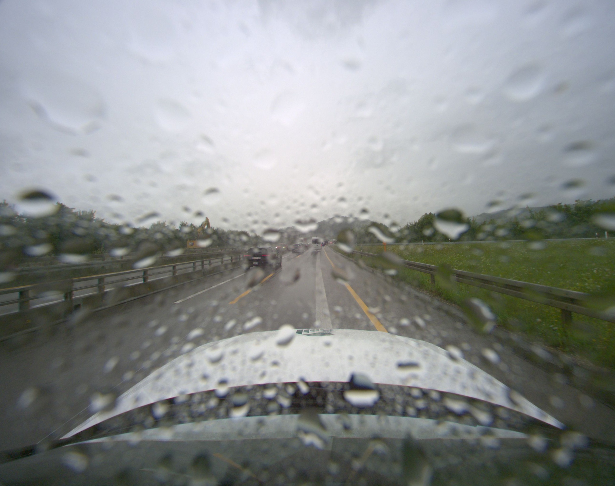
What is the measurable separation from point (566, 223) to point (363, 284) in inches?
1565

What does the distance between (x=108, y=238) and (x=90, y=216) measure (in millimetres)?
4383

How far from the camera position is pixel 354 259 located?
805 inches

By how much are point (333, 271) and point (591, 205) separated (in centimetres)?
4015

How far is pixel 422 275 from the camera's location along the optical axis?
379 inches

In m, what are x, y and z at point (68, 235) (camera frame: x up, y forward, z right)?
(0.89, 34.28, -36.18)

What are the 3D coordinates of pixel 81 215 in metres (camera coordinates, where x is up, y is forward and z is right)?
(4.24, 37.93, -37.92)

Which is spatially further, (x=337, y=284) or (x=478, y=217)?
(x=478, y=217)

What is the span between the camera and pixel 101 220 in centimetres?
4012

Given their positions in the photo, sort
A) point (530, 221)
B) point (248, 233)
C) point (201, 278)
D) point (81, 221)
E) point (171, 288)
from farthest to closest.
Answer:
point (81, 221) → point (530, 221) → point (248, 233) → point (201, 278) → point (171, 288)

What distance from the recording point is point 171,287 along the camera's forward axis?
8540mm

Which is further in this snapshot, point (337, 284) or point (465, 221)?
point (465, 221)

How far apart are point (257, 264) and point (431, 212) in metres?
51.8

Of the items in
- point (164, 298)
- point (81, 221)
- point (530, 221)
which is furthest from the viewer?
point (81, 221)

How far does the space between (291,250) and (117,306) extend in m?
31.5

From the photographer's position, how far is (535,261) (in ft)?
34.7

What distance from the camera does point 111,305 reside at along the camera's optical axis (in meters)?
5.94

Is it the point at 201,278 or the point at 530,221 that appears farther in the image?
the point at 530,221

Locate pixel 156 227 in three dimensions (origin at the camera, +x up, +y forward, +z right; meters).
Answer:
(3.39, 57.18, -38.53)

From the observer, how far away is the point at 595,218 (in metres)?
29.5

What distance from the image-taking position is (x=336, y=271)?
1215 cm

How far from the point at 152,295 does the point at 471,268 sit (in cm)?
1405

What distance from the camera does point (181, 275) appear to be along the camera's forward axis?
9.10m
